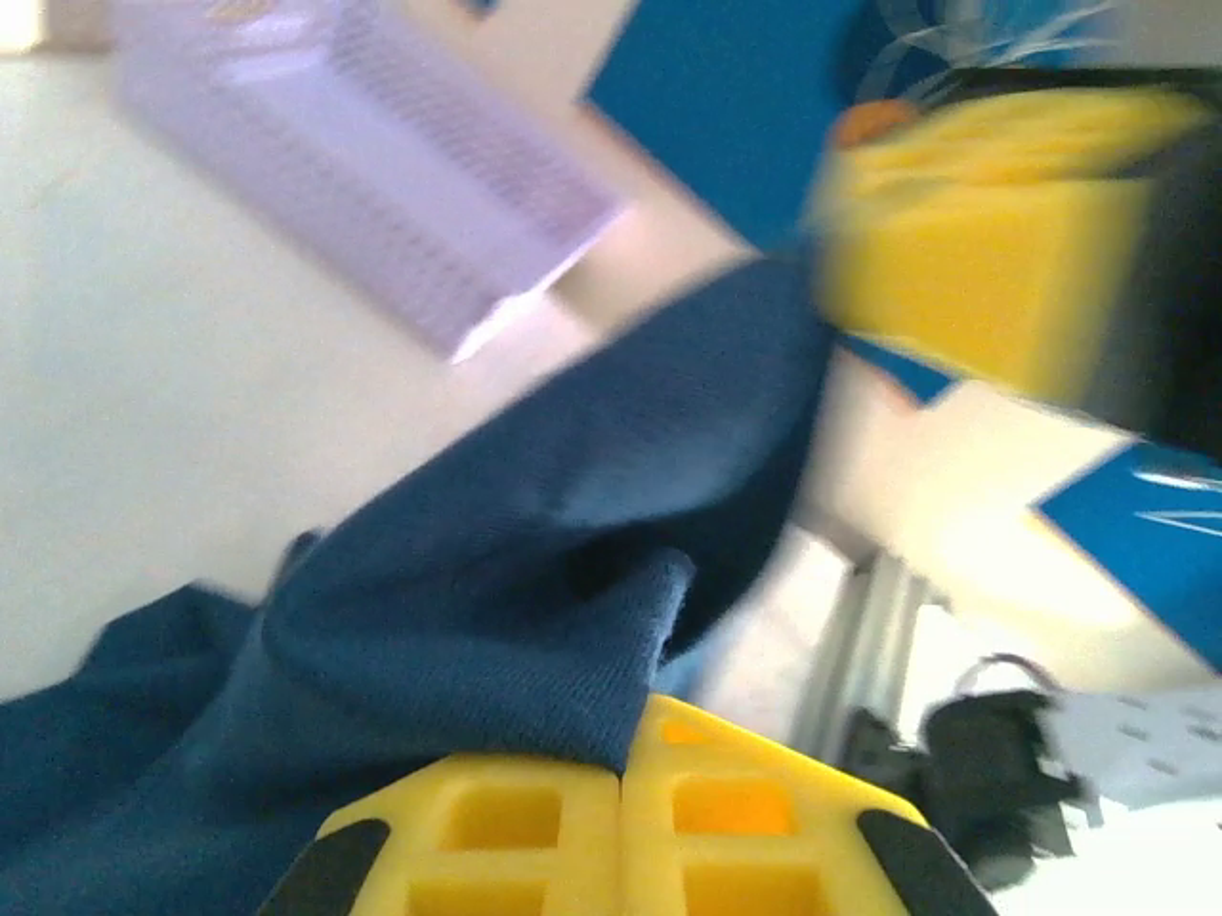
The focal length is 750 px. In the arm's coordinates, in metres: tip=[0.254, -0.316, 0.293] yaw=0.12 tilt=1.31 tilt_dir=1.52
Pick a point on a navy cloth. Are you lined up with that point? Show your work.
Navy cloth: at (476, 592)
Spot straight below the gripper: below the picture
Offset right in the picture ~ -0.023 m
Offset up in the picture ~ 0.014 m
Picture right, in the arm's axes = (cos(yaw), sin(yaw)) = (cos(0.12), sin(0.12)) = (0.993, 0.120)
Picture up, in the arm's axes = (-sin(yaw), cos(yaw)) = (-0.120, 0.993)
Move = offset right * picture right + offset up * picture up = -0.023 * (0.993, 0.120) + 0.014 * (-0.120, 0.993) = (-0.025, 0.011) m
Target = tip + move = (0.254, -0.316) + (-0.025, 0.011) = (0.229, -0.305) m
Length of the move = sqrt((-0.025)**2 + 0.011**2) = 0.027 m
Lined up (within 0.02 m)? 0.027 >= 0.02, so no
